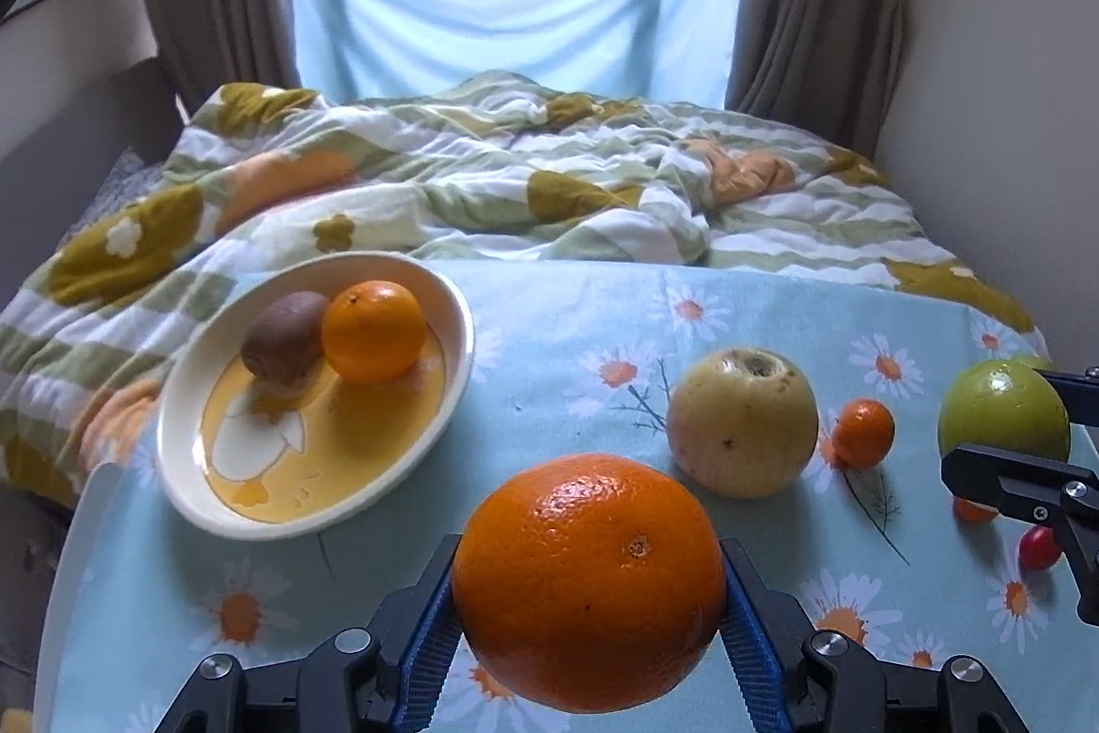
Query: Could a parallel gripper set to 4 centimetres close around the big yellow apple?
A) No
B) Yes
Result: A)
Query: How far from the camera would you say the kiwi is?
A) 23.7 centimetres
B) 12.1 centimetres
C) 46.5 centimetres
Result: A)
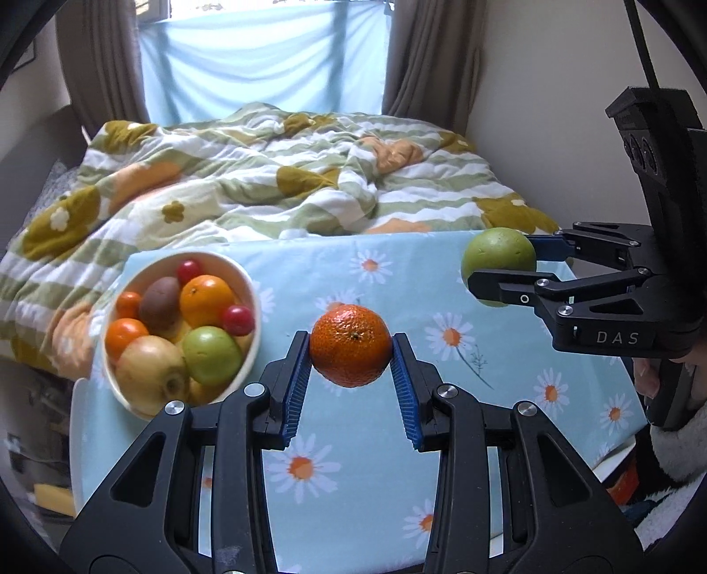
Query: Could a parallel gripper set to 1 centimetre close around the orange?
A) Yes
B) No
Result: B)
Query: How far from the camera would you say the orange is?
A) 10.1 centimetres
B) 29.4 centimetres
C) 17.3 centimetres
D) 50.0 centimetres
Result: A)
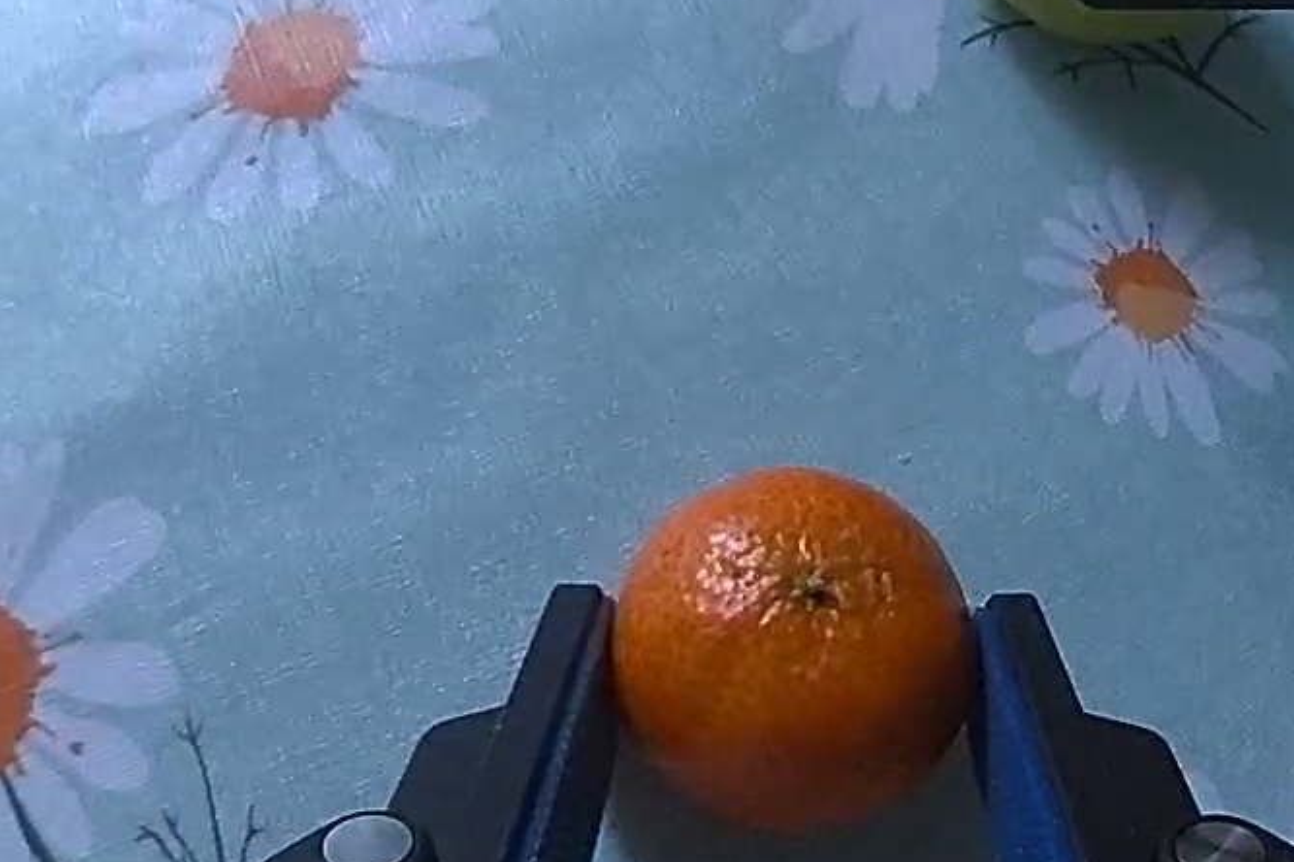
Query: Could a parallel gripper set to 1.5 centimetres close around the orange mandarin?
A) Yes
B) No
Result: B)
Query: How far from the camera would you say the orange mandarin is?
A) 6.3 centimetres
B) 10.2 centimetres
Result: B)
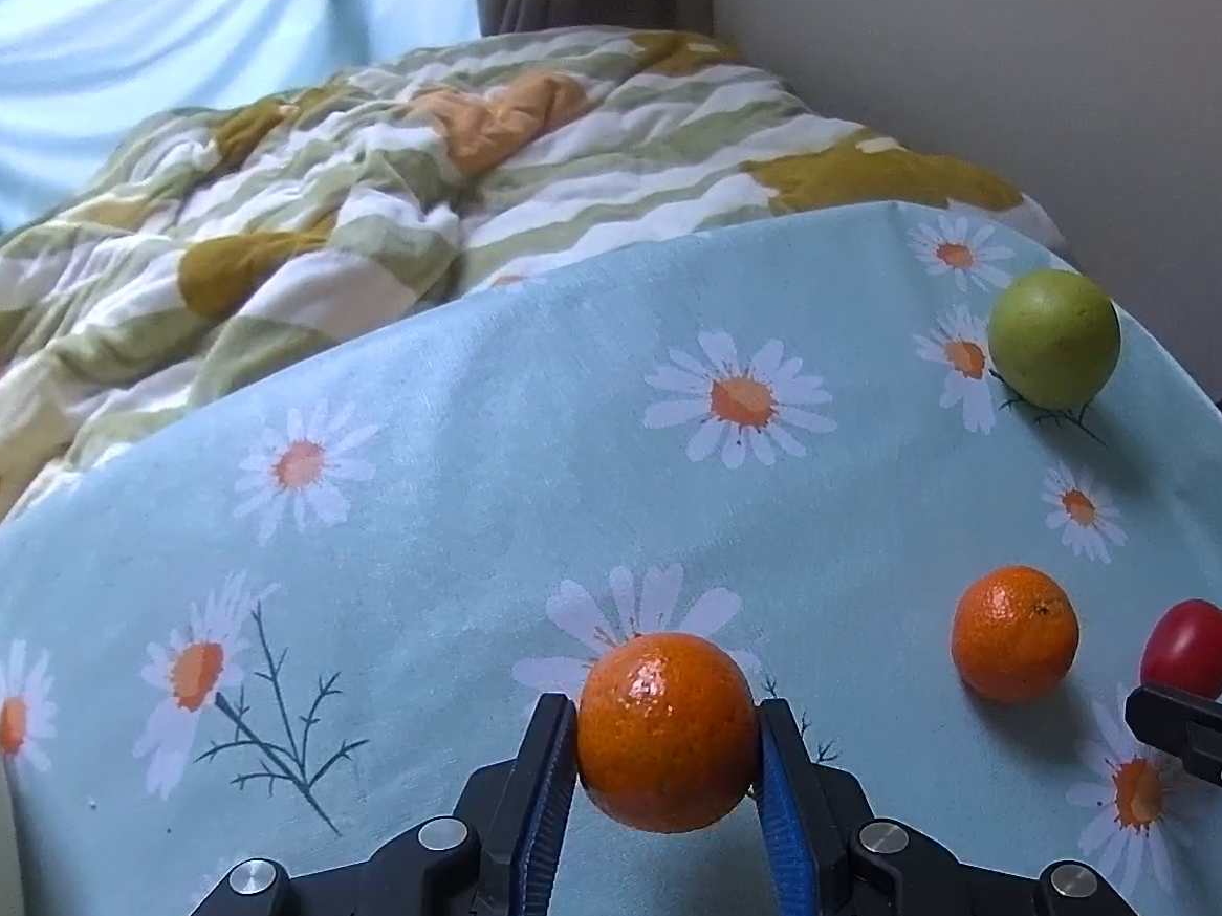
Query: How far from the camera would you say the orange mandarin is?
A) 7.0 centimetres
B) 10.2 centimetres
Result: B)
